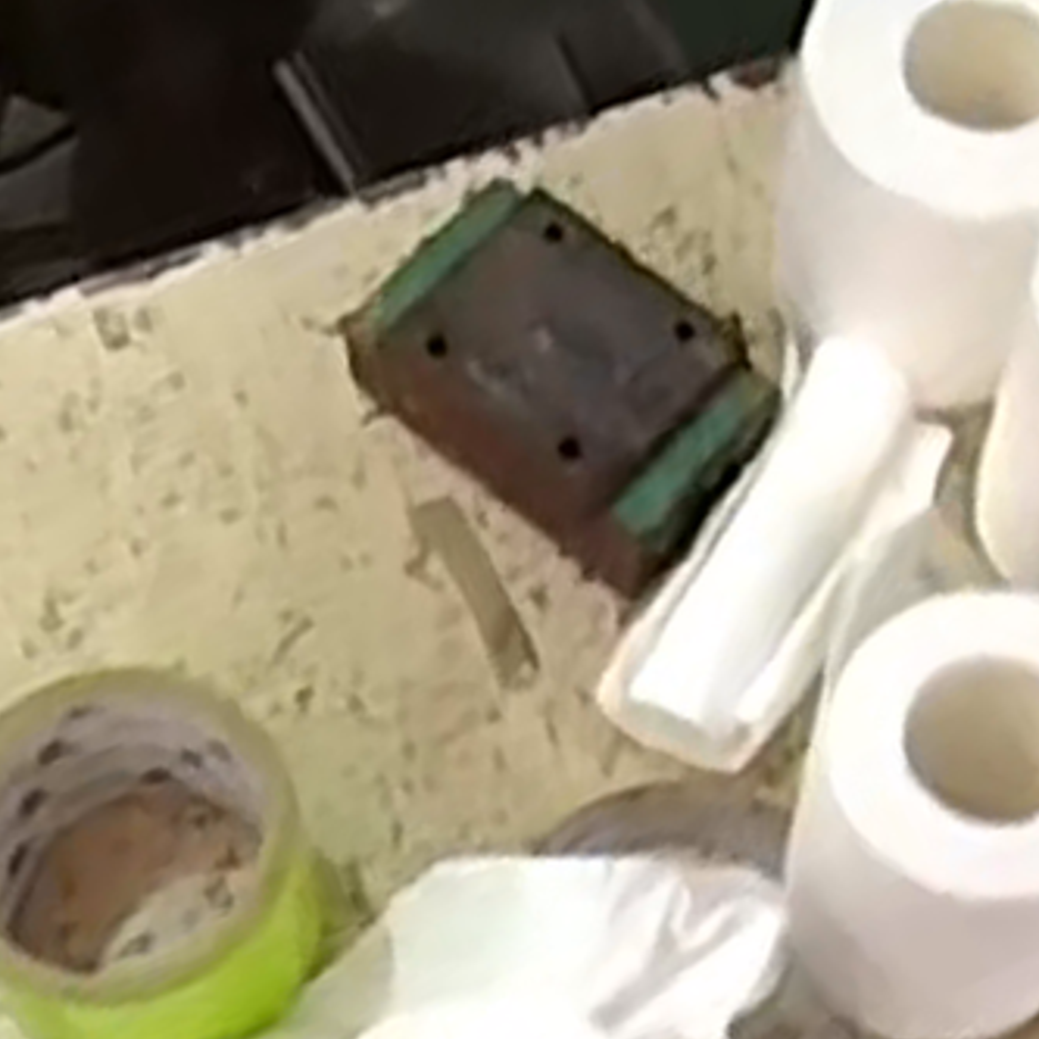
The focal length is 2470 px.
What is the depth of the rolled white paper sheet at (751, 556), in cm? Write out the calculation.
Opposite edges: (905, 374), (652, 750)
Actual size ~ 13.0 cm
Apparent size = sqrt((905 - 652)**2 + (750 - 374)**2) = 453 px
Depth = focal length * actual size / apparent size = 2470 * 13.0 / 453 = 70.9 cm
